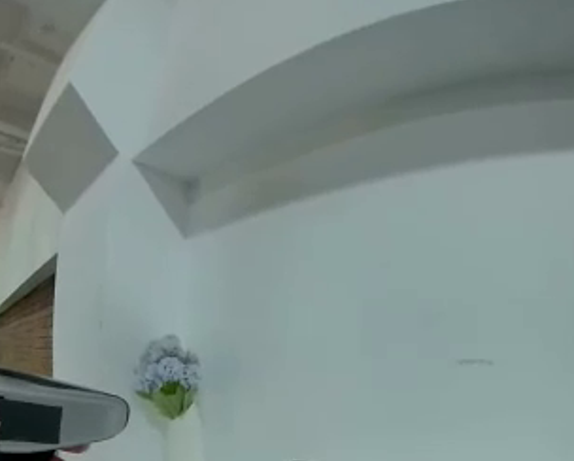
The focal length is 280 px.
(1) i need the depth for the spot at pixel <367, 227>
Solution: Roughly 42.1 centimeters.
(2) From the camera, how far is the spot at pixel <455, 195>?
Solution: It's about 36.7 centimeters away.
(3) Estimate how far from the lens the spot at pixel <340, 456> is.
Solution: It's roughly 31.8 centimeters from the lens.
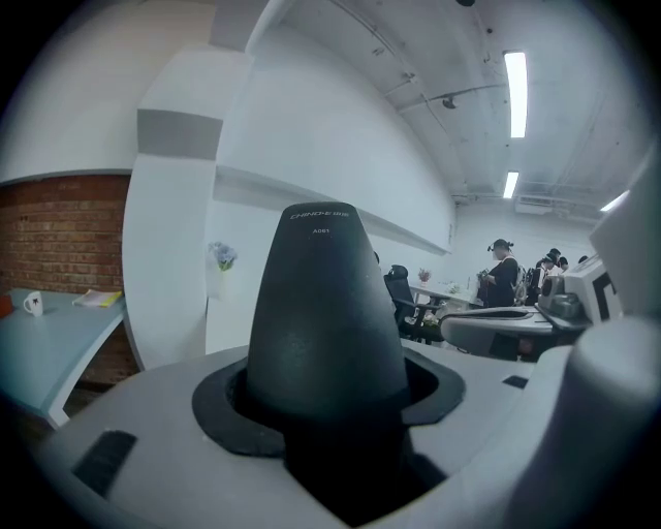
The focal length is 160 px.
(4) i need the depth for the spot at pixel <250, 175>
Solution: Roughly 67.9 centimeters.
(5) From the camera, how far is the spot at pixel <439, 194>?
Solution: It's about 240.9 centimeters away.
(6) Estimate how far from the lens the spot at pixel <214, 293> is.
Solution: It's roughly 69.0 centimeters from the lens.
